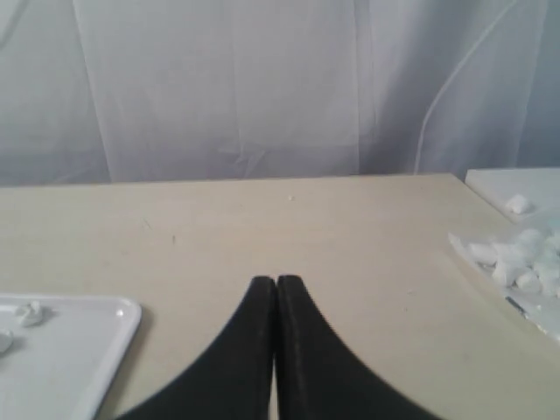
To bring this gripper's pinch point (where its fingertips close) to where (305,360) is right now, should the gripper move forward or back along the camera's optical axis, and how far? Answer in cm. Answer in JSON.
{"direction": "back", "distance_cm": 4.4}

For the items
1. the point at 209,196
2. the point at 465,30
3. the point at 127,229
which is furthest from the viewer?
the point at 465,30

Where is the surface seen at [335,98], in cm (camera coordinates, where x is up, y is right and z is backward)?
(16.8, 10.1, -77.3)

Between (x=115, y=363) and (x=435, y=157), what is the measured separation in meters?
0.68

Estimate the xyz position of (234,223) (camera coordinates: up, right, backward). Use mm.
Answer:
(-42, -60, -575)

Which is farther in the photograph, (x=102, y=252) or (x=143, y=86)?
(x=143, y=86)

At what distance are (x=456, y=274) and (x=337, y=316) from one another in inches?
6.11

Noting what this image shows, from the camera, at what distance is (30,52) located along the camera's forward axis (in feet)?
2.39

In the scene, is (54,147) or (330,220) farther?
(54,147)

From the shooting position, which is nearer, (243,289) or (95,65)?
(243,289)

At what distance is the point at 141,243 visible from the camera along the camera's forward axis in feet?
1.73

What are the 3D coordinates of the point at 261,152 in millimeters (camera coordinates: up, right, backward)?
(75, -34, -819)

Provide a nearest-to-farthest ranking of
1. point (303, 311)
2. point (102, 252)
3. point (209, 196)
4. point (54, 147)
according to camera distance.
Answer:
point (303, 311) → point (102, 252) → point (209, 196) → point (54, 147)

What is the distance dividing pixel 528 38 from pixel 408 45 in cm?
20.1

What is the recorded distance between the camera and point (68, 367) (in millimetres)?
351

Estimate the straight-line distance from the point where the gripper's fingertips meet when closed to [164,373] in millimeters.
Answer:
270

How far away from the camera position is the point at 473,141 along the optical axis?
0.82 meters

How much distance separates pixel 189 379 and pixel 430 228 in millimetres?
543

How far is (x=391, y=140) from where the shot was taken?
814 millimetres

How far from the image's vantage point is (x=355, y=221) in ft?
1.91

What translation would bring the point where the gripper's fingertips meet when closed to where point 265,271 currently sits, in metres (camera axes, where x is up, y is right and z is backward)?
(-0.056, -0.014, -0.354)

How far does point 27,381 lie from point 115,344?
0.07 metres

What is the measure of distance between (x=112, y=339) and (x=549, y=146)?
2.714 ft

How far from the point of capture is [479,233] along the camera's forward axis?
56.0cm

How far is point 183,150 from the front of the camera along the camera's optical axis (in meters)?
0.81

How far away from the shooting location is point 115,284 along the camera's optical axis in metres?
0.45

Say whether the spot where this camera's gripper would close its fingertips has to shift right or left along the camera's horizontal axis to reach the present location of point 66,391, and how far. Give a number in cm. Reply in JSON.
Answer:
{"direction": "left", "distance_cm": 16.1}
